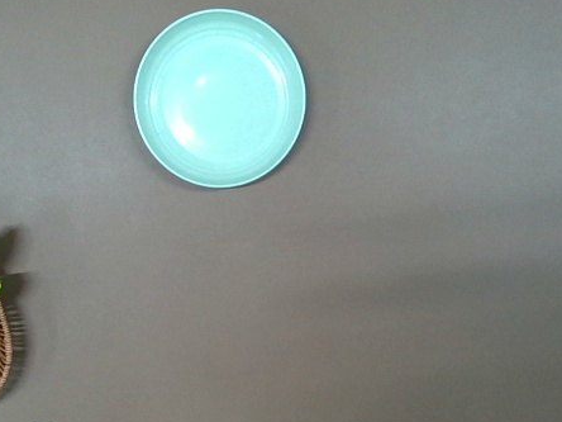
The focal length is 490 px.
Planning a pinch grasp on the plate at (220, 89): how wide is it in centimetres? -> It measures about 19.8 cm.
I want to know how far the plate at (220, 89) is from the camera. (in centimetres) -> The plate at (220, 89) sits about 58.1 cm away.
